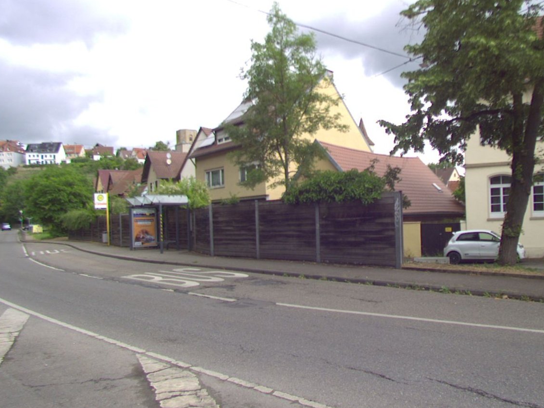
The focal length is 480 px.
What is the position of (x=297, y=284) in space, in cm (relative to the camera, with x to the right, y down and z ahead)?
(62, 194, 1175)

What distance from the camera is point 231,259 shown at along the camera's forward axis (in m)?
18.4

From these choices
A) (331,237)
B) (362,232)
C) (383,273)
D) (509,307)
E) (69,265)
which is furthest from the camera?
(69,265)

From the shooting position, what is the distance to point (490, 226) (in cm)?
2349

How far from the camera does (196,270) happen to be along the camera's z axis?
16012 millimetres

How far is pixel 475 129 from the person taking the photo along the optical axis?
14.1 meters

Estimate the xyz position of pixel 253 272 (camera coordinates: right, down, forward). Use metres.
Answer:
(-0.54, 1.98, 14.19)

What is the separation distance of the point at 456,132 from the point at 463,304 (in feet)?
26.1

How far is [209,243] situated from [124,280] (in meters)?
5.81

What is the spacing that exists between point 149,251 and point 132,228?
61.9 inches

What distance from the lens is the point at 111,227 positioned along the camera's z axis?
32402 millimetres

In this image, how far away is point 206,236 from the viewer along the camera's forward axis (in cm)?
2029

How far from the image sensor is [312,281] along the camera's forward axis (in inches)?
470

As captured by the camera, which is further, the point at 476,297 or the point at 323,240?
the point at 323,240

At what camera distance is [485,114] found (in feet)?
46.9

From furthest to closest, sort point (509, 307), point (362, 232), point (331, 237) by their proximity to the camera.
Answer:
point (331, 237), point (362, 232), point (509, 307)

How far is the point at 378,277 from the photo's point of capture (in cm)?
1152

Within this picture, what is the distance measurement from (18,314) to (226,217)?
1040 centimetres

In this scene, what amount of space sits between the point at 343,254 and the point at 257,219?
4196 mm

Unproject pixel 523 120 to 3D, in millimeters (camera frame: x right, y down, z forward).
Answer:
(7286, -2348, 13509)

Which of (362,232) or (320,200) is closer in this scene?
(362,232)

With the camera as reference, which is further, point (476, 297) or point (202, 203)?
point (202, 203)

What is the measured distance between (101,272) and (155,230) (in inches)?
384
